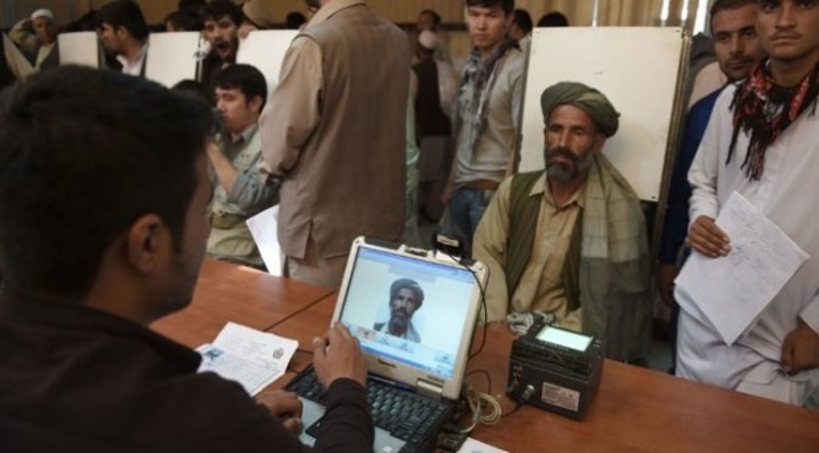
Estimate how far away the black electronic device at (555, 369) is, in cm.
113.2
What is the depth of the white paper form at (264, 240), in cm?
206.1
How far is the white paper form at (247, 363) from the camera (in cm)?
131.6
